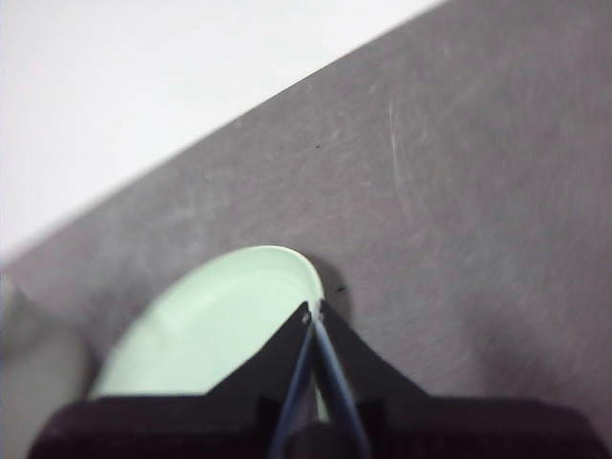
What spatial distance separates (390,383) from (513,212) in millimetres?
228

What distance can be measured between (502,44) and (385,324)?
0.349 metres

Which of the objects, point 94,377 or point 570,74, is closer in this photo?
point 570,74

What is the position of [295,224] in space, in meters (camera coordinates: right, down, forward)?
(-0.010, -0.005, 0.408)

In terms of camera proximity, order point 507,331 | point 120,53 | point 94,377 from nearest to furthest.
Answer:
point 507,331
point 94,377
point 120,53

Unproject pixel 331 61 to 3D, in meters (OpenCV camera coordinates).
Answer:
(0.044, -0.284, 0.732)

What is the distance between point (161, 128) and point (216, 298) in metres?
0.508

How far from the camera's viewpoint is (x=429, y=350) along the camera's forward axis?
0.781ft

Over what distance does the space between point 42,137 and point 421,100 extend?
671 millimetres

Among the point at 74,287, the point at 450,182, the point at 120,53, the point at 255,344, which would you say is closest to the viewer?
the point at 255,344

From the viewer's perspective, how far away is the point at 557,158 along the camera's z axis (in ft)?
0.949

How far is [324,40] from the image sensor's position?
27.96 inches

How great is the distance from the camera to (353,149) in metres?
0.456

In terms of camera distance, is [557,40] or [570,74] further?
[557,40]

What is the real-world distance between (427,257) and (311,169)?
0.218 m

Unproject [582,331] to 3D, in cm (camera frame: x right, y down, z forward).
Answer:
(13.0, 4.8, 20.2)

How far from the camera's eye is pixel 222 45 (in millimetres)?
705

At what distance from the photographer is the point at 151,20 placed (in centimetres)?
67.8

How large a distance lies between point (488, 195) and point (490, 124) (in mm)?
91

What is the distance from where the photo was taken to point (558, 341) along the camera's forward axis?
20.5cm

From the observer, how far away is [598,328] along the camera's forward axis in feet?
0.654

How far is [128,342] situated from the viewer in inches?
14.26
